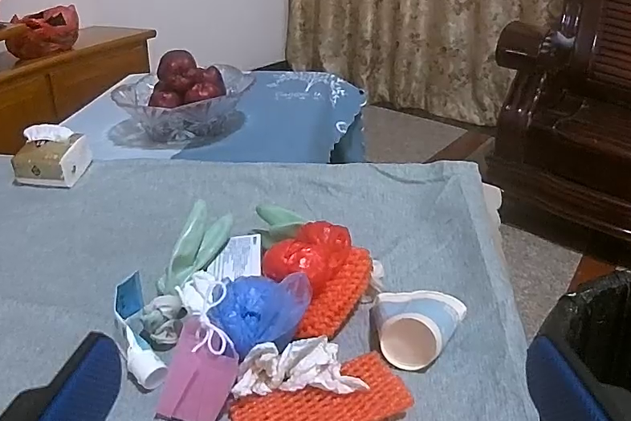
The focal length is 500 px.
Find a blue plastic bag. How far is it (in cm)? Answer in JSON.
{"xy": [254, 311], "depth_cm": 36.8}
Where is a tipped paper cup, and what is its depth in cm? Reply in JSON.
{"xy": [414, 327], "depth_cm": 39.1}
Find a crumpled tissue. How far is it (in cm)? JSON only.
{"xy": [298, 367], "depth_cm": 37.0}
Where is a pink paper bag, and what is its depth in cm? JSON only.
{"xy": [197, 383], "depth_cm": 33.8}
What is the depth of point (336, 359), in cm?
41.7
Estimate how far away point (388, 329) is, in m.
0.399
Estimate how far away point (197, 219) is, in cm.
47.9
